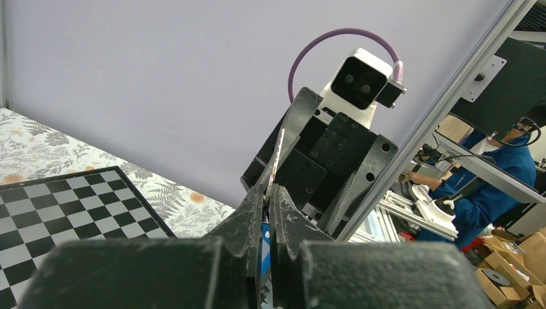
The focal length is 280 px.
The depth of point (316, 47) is 0.614 meters.
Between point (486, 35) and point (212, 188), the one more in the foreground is point (486, 35).
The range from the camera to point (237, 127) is 0.718 meters.
